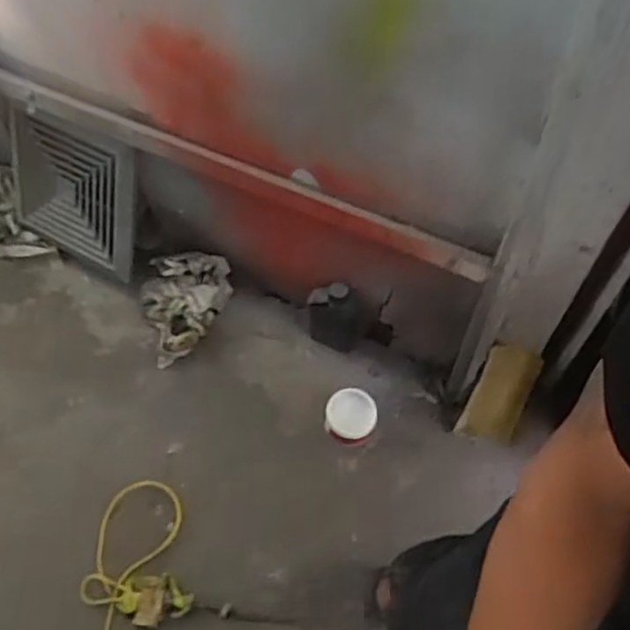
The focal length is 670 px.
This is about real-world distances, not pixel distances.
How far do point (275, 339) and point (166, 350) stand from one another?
0.242 m

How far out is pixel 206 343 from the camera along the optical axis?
147.1cm

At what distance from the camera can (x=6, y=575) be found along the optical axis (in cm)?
131.4

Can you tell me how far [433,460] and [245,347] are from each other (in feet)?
1.557

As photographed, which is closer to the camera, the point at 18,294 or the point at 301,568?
the point at 301,568

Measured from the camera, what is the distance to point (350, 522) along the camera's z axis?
4.453 feet

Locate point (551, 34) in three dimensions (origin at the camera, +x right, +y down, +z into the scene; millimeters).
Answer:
(271, -322, 774)

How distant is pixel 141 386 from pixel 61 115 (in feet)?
1.888

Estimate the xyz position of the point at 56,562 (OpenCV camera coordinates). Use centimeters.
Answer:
(-51.8, 49.5, 134.7)

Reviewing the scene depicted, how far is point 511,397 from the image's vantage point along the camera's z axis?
53.79 inches

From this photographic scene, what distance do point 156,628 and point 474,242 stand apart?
2.902 ft

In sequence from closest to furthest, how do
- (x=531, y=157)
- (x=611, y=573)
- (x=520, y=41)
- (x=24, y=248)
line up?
(x=611, y=573) < (x=520, y=41) < (x=531, y=157) < (x=24, y=248)

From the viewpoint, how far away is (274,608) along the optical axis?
49.27 inches

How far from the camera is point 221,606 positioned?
124.7cm

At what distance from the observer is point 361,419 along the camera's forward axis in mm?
1401

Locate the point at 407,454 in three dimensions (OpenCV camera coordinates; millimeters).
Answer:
(196, 297, 1434)

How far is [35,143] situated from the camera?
54.24 inches

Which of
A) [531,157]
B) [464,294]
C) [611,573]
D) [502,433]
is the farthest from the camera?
[502,433]

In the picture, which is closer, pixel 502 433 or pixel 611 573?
pixel 611 573

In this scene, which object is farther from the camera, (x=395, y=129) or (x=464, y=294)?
(x=464, y=294)

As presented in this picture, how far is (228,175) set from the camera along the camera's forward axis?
4.052 ft

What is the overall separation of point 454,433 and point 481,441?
0.196 ft

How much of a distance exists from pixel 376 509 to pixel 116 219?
33.60 inches
